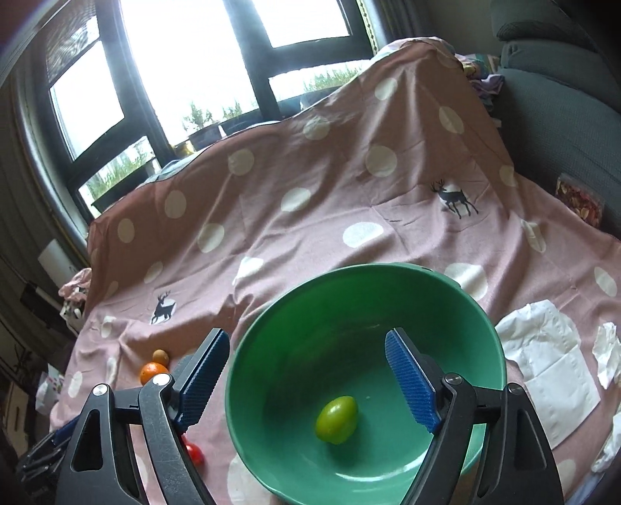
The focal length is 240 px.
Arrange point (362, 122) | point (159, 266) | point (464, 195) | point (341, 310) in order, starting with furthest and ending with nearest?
point (159, 266) > point (362, 122) > point (464, 195) > point (341, 310)

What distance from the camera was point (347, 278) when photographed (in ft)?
0.733

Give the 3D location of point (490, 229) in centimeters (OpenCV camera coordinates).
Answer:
(30.0, -6.2, 31.3)

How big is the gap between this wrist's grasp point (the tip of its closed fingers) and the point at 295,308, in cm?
9.6

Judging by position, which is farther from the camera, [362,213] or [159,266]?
[159,266]

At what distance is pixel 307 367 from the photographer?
0.756 ft

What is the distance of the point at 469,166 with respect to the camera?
1.190ft

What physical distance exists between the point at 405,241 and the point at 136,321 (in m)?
0.493

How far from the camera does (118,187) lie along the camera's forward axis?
97.6 cm

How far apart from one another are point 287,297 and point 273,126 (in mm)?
492

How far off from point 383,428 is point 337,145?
1.685 ft

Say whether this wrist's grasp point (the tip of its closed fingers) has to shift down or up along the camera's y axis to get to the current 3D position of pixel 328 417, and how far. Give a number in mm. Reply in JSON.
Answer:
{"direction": "down", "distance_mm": 80}

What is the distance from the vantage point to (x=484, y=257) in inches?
10.69

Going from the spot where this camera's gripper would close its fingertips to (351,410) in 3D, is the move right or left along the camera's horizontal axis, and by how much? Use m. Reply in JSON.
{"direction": "right", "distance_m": 0.032}

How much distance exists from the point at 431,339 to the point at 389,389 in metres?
0.061

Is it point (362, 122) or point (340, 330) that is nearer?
point (340, 330)

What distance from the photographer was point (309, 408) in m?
0.199

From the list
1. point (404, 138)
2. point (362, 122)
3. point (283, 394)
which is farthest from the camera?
point (362, 122)

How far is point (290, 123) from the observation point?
0.515 metres

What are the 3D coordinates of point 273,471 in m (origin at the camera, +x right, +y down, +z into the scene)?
(-0.024, 0.139, 0.118)

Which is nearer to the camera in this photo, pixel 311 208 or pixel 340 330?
pixel 340 330

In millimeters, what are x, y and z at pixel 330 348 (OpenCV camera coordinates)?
(22, 86, 241)

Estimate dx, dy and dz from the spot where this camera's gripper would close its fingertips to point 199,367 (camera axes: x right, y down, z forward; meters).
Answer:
(-0.044, 0.003, -0.049)

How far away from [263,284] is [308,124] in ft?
1.322

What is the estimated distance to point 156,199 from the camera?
0.507 metres

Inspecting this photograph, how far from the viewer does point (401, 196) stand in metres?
0.415

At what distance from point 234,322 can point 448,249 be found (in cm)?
31.0
